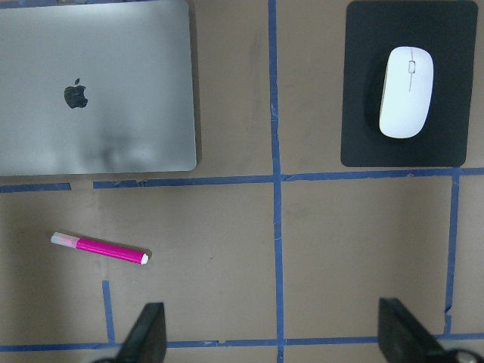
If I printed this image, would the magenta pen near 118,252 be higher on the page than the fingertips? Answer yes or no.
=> Yes.
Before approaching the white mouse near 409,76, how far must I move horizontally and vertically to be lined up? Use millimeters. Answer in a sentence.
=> Translate 188mm right and 155mm up.
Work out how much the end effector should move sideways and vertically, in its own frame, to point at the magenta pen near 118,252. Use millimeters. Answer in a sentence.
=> The gripper should go 186mm left and 77mm down.
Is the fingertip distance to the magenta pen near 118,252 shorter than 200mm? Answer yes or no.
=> no
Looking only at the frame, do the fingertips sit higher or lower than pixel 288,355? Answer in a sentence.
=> In the frame, the fingertips appear higher than pixel 288,355.
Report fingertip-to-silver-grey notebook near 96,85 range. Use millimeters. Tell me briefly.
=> 399mm in a straight line.
